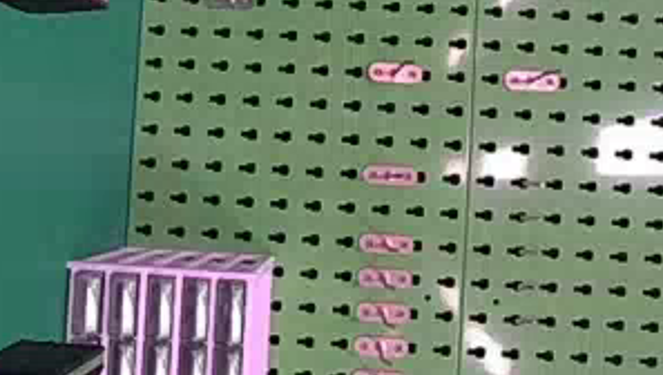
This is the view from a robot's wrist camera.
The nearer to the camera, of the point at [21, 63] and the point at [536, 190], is the point at [21, 63].
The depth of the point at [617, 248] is 69.4 centimetres.
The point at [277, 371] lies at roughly 71.3 centimetres from the camera.
